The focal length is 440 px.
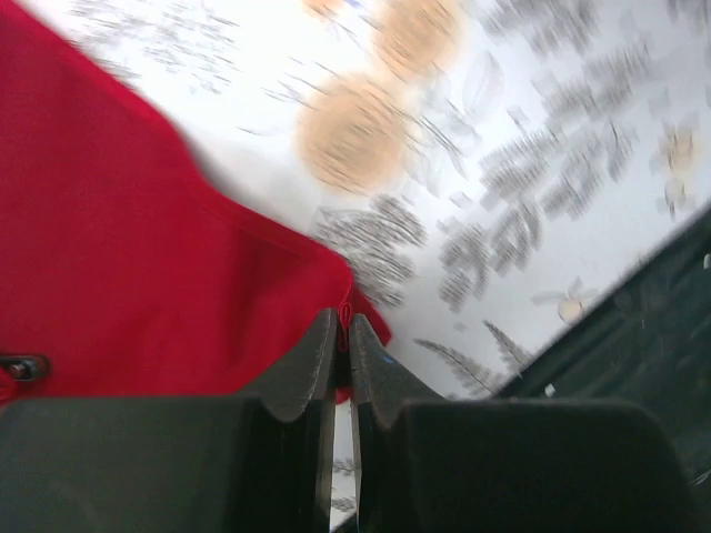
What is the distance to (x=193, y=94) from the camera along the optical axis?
173 millimetres

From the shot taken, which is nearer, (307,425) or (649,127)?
(307,425)

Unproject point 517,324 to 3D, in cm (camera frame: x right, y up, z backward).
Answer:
(6.6, -2.1, -16.7)

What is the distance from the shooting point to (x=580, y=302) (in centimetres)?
16.2

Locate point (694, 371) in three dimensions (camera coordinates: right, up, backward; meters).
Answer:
(0.130, -0.038, -0.160)

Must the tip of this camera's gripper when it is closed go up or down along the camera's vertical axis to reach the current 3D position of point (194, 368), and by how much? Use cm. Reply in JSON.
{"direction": "down", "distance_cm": 2.5}

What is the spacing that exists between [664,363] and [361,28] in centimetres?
16.8

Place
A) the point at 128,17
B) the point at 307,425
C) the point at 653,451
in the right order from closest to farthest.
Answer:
1. the point at 653,451
2. the point at 307,425
3. the point at 128,17

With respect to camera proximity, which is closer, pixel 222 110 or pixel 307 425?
pixel 307 425

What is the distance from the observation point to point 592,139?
0.15m

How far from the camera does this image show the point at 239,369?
18.8cm

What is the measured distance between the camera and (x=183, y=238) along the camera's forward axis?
0.599 feet

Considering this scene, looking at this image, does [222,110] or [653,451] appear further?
[222,110]

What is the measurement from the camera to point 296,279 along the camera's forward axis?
0.581 ft

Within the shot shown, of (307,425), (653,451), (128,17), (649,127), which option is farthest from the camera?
(128,17)

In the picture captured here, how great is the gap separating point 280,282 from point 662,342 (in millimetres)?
148

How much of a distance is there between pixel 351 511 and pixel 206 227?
143 millimetres

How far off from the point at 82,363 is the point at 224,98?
139 millimetres

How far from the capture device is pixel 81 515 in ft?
0.09

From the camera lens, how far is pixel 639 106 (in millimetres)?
146

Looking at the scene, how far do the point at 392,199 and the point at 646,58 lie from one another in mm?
95

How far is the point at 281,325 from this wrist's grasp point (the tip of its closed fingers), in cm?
4.1

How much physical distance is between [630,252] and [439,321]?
0.239 feet

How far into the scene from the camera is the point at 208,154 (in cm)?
17.7

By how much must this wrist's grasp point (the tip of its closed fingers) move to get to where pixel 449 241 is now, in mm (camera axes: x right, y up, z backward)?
(40, 29, -17)

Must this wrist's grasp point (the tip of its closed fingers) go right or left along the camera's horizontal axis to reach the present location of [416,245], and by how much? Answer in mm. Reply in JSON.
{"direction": "right", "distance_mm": 28}

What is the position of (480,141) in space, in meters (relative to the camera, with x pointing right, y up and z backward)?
(0.048, 0.047, -0.157)
